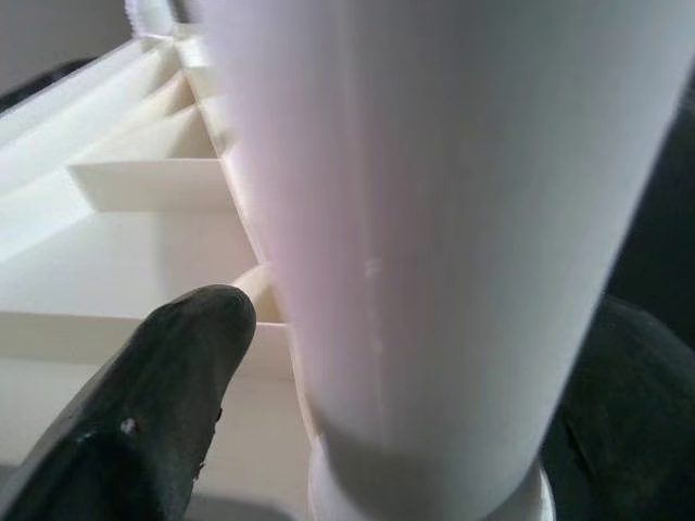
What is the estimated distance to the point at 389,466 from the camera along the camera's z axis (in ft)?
0.208

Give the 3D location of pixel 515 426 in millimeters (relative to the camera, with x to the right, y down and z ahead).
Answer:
(24, 24, 62)

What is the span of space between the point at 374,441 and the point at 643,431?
38mm

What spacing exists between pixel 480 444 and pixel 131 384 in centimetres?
4.9

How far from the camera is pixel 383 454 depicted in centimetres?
6.2

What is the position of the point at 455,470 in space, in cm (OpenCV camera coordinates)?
(1.5, 3.0, 6.2)

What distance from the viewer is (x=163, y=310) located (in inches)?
3.00

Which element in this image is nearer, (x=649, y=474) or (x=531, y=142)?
(x=531, y=142)

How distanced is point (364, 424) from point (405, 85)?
0.045 m

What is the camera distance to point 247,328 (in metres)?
0.091

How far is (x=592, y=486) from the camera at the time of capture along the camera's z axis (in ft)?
0.220

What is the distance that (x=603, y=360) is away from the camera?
0.068 metres

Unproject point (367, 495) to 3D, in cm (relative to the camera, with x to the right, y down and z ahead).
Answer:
(0.3, 3.8, 7.0)

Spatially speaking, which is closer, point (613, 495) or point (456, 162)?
point (456, 162)

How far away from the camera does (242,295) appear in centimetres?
9.5

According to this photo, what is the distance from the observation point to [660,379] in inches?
2.45

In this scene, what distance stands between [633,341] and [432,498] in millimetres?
38

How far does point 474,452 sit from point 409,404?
13mm

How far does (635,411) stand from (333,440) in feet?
0.147

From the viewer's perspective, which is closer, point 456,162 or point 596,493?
point 456,162

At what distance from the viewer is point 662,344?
0.064 m
